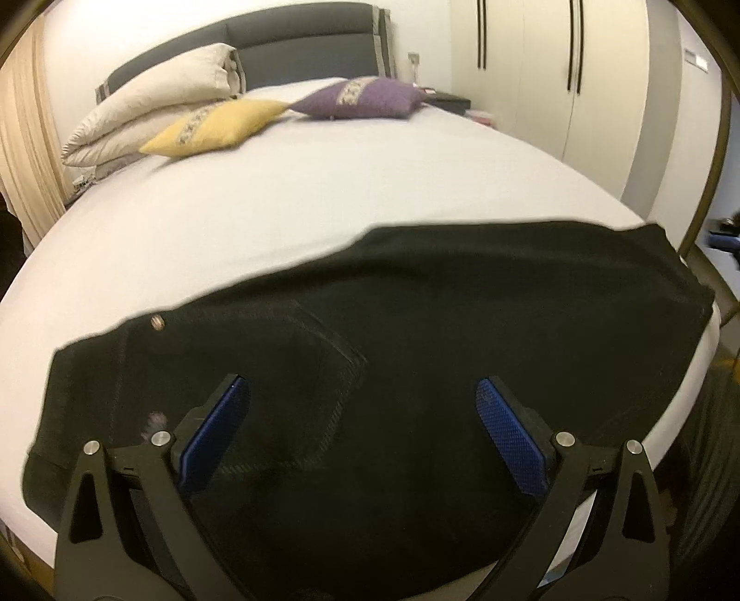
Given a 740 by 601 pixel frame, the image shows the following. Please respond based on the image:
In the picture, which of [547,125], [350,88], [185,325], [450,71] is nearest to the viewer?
[185,325]

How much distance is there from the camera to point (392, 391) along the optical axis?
0.510ft

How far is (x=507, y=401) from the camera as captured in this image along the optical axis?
87 mm

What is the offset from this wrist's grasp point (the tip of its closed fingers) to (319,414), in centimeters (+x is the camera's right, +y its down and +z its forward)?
(-2.4, 2.8, 1.7)

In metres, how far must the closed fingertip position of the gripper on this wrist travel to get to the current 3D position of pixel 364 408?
0.031

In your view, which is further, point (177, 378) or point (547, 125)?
point (547, 125)

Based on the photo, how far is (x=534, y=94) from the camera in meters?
1.086

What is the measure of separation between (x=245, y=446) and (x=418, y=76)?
7.851ft

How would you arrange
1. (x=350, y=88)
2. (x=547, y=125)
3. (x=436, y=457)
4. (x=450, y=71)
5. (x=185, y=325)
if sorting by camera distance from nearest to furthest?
(x=436, y=457) < (x=185, y=325) < (x=350, y=88) < (x=547, y=125) < (x=450, y=71)

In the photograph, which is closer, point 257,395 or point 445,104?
point 257,395

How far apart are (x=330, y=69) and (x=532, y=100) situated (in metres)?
1.235

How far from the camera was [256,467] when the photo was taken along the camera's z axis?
125 millimetres

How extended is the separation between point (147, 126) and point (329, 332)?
1.435 m

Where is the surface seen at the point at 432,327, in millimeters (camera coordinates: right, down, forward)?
(46, 17, 186)

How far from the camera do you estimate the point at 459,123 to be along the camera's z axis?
2.224 feet

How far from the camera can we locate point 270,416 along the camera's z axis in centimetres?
14.7

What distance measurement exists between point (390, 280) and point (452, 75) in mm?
2406

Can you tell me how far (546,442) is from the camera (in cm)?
6.3

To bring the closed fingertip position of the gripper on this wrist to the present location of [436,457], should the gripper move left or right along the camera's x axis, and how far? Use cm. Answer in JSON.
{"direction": "right", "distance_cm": 3.7}

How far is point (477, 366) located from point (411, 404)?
0.048m

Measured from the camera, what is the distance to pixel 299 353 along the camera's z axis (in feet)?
0.574

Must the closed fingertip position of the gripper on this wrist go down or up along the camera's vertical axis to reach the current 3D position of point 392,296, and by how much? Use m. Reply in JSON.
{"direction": "up", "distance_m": 0.038}

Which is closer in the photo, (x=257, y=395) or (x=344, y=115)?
(x=257, y=395)

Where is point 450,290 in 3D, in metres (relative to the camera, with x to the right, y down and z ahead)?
(0.064, -0.008, 0.203)

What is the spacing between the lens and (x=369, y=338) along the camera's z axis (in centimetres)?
18.2

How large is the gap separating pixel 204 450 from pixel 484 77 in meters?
2.236

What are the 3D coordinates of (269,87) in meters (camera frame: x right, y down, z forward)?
(-0.541, -1.227, 1.234)
